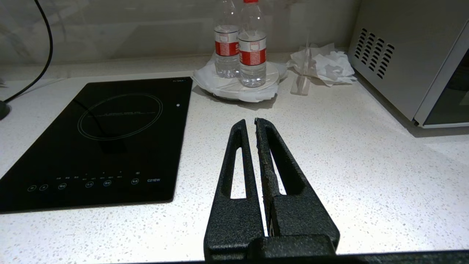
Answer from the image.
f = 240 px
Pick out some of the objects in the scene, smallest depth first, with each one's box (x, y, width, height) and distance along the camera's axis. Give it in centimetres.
silver microwave oven: [348, 0, 121, 128], 45.1 cm
black induction cooktop: [0, 77, 192, 136], 47.7 cm
clear plastic water bottle: [238, 0, 28, 88], 50.8 cm
clear plastic water bottle: [214, 0, 25, 78], 54.6 cm
crumpled white tissue: [192, 56, 95, 46], 59.6 cm
crumpled white tissue: [287, 44, 70, 43], 64.2 cm

